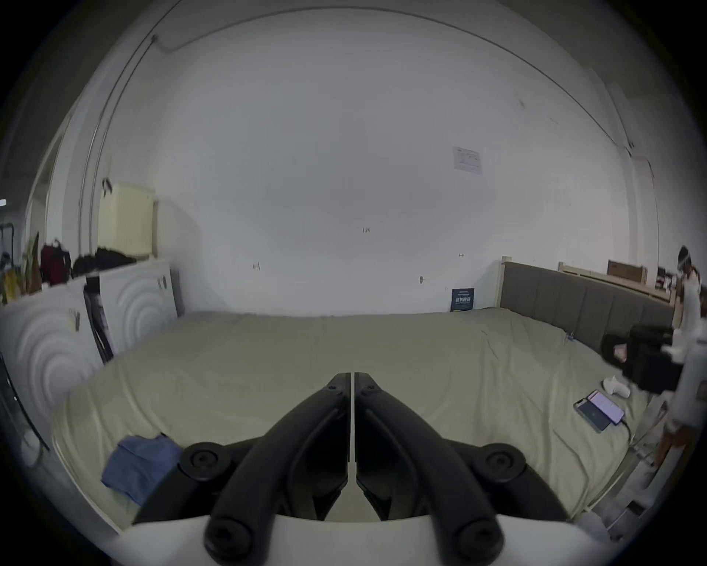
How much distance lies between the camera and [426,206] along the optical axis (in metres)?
1.146

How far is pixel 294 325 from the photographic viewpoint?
0.975 m

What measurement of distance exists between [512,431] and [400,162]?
1319mm

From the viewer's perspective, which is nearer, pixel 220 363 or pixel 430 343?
pixel 220 363

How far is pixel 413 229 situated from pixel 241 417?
118.3 cm

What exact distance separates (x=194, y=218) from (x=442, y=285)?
1.669m

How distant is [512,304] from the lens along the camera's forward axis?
41.35 inches

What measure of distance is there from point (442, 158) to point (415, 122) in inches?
11.51

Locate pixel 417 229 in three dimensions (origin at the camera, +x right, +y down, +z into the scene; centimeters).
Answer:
(37.4, -31.7, 117.1)

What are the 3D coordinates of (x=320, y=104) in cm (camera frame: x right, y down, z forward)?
(-20.5, -112.0, 98.5)

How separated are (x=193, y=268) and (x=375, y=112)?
1.551 meters

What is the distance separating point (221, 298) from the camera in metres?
1.183

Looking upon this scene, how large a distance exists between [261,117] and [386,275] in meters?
1.303

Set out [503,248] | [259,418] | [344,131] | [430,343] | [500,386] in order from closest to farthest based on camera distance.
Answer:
[259,418] < [500,386] < [430,343] < [344,131] < [503,248]

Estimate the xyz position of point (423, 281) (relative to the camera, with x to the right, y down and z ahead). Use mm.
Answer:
(426, -12, 1232)

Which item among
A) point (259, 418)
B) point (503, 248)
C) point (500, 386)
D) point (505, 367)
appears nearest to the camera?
point (259, 418)

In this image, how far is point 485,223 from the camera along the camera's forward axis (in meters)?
1.180

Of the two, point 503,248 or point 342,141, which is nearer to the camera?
point 342,141

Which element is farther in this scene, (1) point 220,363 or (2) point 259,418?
(1) point 220,363

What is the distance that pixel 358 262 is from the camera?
1.188 meters

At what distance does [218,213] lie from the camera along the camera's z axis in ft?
3.559

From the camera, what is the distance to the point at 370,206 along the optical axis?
3.717 ft

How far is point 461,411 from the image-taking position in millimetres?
417
